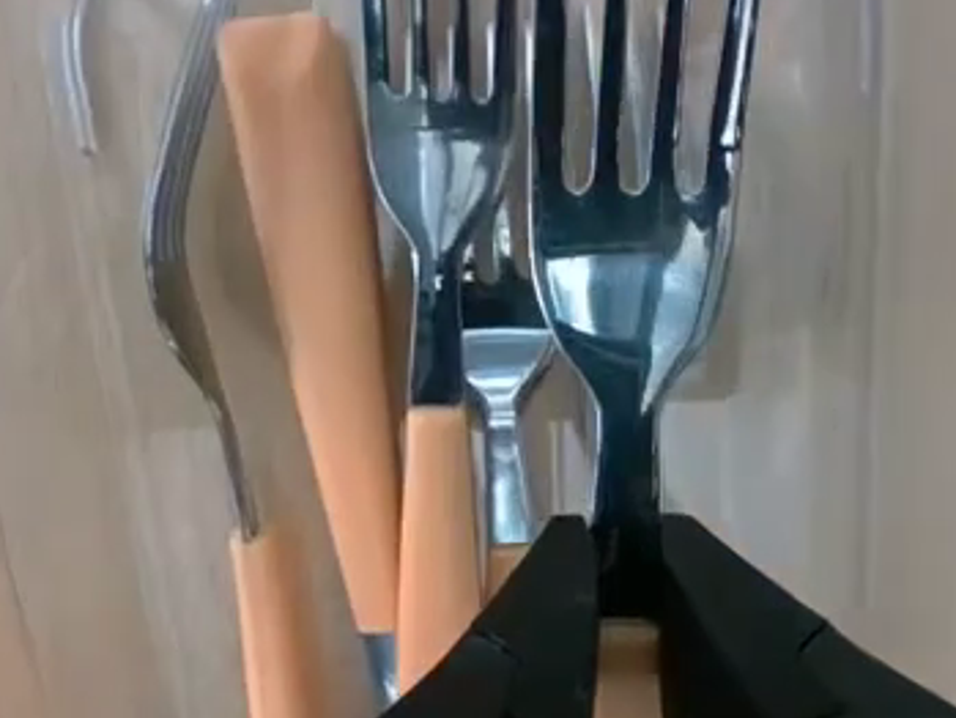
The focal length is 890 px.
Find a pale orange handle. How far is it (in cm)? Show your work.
Pixel: (286, 61)
Opposite edges: (281, 332), (384, 312)
Span in the image = sqrt((384 - 281)^2 + (332 - 312)^2) = 105 px
Actual span ≈ 1.8 cm
Distance from the camera = focal length * actual span / span in the image = 890 * 1.8 / 105 = 15.3 cm
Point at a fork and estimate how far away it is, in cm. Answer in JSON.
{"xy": [436, 127], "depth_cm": 13.2}
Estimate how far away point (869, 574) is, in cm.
19.2
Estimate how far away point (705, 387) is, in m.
0.18
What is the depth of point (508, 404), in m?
0.14
